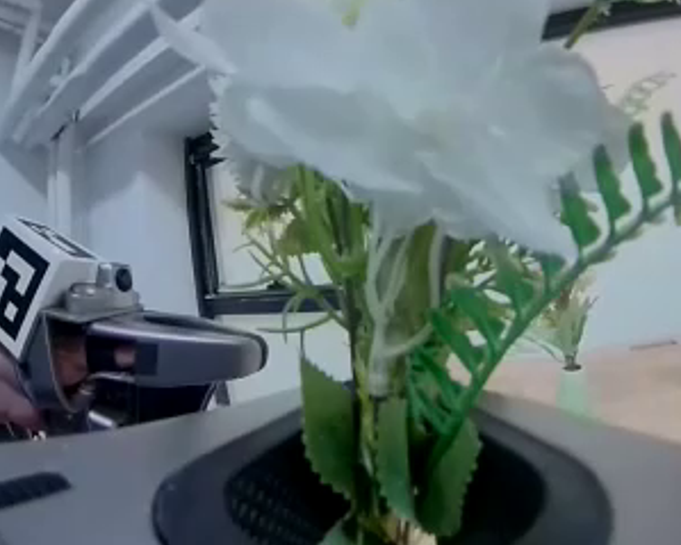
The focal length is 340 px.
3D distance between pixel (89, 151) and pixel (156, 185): 2.7 ft.
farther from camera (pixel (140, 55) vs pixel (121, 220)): Pixel (121, 220).
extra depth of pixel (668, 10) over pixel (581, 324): 0.7 ft.
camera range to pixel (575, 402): 1.3 ft.
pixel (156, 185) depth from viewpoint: 5.3 ft.
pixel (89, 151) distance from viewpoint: 6.2 ft.
